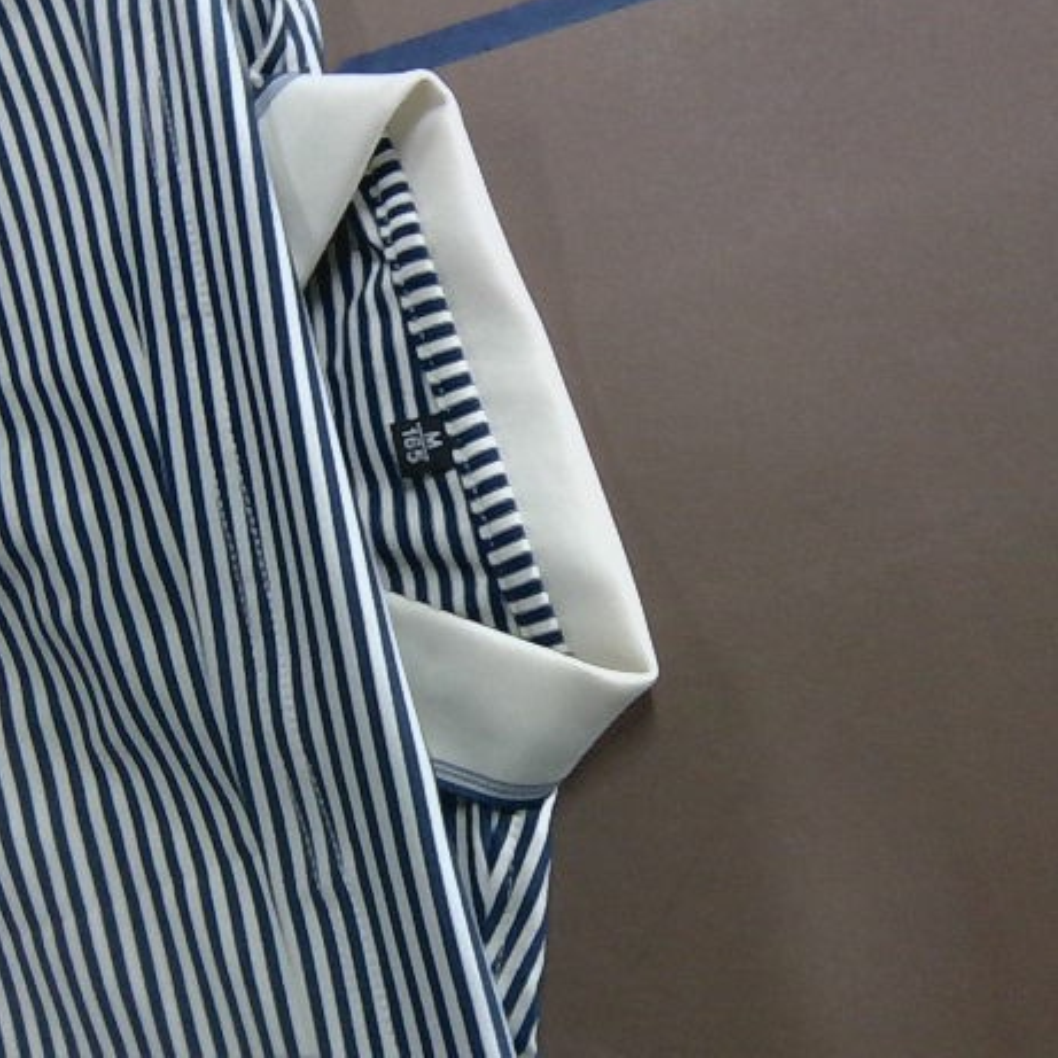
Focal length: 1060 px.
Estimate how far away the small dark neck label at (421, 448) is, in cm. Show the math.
True size ≈ 1.4 cm
Opposite edges: (414, 417), (428, 473)
Apparent size = sqrt((428 - 414)^2 + (473 - 417)^2) = 58 px
Depth = focal length * true size / apparent size = 1060 * 1.4 / 58 = 25.6 cm
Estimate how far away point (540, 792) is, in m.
0.247
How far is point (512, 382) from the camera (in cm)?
25.9
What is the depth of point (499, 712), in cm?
24.7
